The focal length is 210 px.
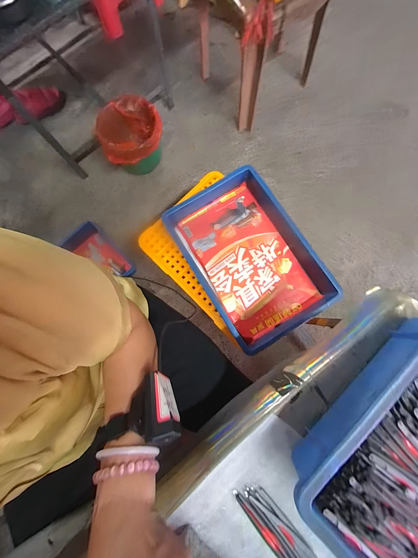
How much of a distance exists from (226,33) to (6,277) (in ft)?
5.022

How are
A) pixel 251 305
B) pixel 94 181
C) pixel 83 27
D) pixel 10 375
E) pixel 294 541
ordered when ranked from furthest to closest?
pixel 83 27, pixel 94 181, pixel 251 305, pixel 294 541, pixel 10 375

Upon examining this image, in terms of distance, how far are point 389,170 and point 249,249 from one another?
0.861 meters

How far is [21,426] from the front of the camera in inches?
6.44

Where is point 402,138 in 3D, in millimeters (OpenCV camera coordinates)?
(896, -652, 975)

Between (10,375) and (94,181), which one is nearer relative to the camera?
(10,375)

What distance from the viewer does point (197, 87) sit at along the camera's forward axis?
1031 millimetres

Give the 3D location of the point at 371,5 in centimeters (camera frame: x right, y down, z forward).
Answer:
(85.8, -144.2, 111.2)

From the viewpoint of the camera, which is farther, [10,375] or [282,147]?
[282,147]

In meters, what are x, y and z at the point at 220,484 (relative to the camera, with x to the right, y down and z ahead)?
(0.015, 0.270, 0.276)

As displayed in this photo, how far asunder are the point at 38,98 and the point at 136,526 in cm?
149.2

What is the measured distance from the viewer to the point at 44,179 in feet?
3.209

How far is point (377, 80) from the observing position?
3.414 feet

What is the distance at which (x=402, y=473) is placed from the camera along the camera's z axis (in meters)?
0.218

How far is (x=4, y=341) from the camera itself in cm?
13.7

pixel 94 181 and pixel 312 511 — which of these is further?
pixel 94 181

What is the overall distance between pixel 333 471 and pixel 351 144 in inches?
48.03

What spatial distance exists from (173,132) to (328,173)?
0.739 meters

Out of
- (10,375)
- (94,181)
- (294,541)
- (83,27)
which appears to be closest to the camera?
(10,375)

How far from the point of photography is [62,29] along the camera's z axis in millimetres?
1052

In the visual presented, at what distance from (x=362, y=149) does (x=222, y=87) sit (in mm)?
725

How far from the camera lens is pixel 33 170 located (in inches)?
39.59

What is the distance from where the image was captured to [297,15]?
24.97 inches
